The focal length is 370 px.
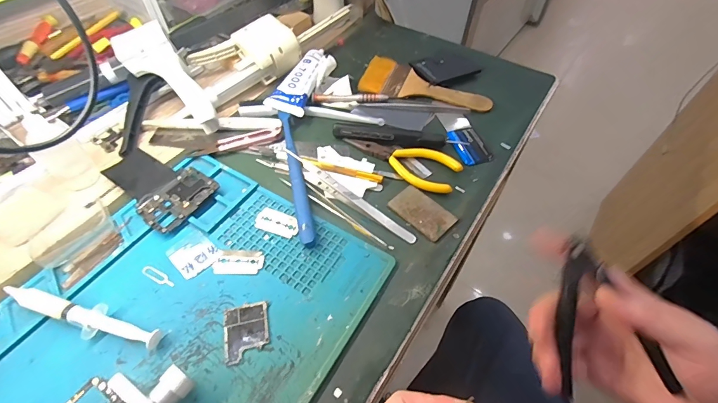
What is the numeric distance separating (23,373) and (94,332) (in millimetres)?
49

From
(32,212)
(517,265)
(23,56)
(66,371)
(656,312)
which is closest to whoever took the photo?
(656,312)

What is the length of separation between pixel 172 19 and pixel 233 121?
0.279 metres

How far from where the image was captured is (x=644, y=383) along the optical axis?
26.0 cm

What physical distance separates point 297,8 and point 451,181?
37.7 centimetres

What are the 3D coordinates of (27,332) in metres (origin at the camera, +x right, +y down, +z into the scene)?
(-0.248, 0.098, 0.276)

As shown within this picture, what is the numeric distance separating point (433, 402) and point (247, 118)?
0.346 metres

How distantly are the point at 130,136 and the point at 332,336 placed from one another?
307mm

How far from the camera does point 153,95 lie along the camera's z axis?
437 millimetres

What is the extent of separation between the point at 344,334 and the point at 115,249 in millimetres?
213

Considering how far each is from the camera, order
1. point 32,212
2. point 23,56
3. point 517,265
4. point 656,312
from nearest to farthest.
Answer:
point 656,312, point 32,212, point 23,56, point 517,265

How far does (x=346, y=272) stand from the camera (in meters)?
0.317

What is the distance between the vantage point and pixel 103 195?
0.355m

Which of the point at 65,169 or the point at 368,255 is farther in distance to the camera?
the point at 65,169

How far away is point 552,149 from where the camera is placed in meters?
1.503

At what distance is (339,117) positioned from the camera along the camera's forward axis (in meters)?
0.433

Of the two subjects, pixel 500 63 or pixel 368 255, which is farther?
pixel 500 63

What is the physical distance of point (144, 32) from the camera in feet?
1.365

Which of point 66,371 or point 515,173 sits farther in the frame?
point 515,173

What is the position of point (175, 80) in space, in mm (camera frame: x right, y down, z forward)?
(-203, -134, 406)

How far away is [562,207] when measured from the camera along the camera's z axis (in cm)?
141.5

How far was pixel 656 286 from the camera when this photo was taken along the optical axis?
33.73 inches

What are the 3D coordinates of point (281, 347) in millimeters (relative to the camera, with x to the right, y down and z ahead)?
(-58, 110, 277)
